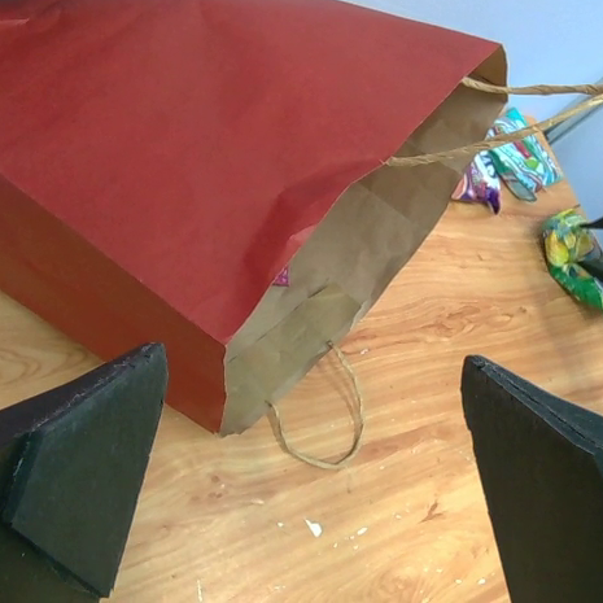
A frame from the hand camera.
Is the dark red paper bag @ [151, 149] located on the left relative to the gripper in this image? Yes or no? Answer: yes
Distance the end effector must still advance to draw even with the dark red paper bag @ [151, 149]? (Unit: centimetres) Answer: 12.2 cm
